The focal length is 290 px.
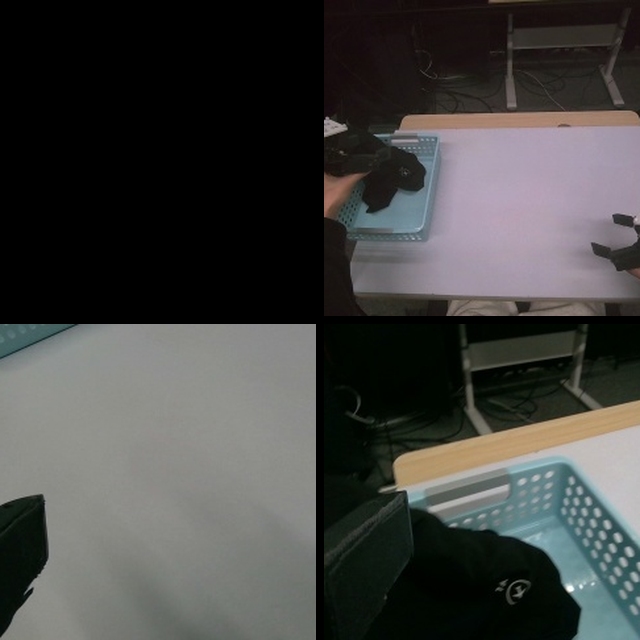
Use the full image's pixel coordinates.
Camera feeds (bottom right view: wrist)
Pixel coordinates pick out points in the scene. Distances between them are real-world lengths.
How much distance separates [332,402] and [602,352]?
6.820 feet

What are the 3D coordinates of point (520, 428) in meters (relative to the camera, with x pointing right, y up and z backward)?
(0.071, 0.096, -0.511)

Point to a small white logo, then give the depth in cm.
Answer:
[517, 592], 24.3 cm

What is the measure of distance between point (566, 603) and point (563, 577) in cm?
3.2

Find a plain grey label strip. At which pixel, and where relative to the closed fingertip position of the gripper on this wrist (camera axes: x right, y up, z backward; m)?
(466,487), offset (-0.040, 0.002, -0.154)

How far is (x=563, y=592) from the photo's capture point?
0.26 meters

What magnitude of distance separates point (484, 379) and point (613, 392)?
94.1 cm

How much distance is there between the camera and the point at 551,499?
1.037ft

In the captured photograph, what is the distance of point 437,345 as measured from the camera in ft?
4.39

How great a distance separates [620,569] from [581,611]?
0.181 ft

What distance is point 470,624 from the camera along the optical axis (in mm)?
218

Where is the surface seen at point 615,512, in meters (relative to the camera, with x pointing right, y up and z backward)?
(0.114, -0.027, -0.230)

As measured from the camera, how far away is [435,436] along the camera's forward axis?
1.67 metres

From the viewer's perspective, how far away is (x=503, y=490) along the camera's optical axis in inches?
11.31

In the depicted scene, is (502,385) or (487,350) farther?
(502,385)

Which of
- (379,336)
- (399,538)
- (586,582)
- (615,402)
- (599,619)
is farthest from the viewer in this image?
(615,402)

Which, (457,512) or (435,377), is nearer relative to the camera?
(457,512)

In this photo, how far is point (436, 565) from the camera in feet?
0.62

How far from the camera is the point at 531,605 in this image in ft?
0.81
